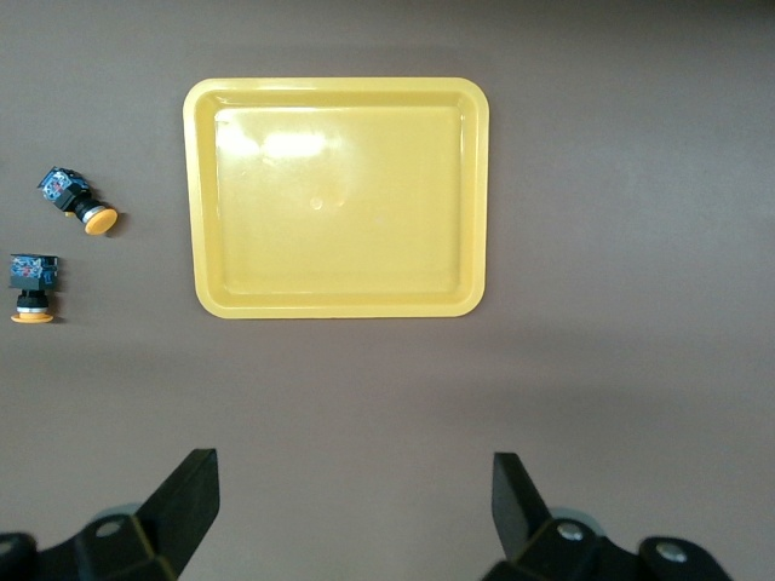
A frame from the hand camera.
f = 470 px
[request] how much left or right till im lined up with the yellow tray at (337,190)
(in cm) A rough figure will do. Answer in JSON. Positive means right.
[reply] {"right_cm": -5}
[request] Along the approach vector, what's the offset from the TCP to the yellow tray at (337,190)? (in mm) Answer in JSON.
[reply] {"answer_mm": 405}
